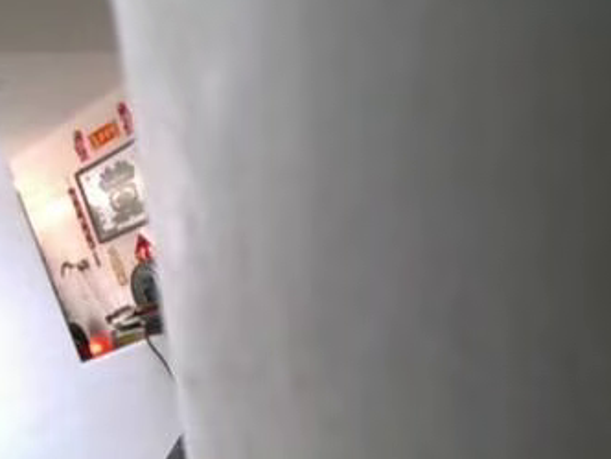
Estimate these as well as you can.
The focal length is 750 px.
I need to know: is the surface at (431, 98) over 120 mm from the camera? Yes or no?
No.
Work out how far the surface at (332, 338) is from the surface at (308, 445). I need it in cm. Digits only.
1
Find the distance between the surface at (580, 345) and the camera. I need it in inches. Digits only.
2
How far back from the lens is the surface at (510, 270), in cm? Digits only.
5
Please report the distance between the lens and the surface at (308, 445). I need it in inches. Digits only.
2
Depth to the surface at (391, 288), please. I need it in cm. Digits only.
5
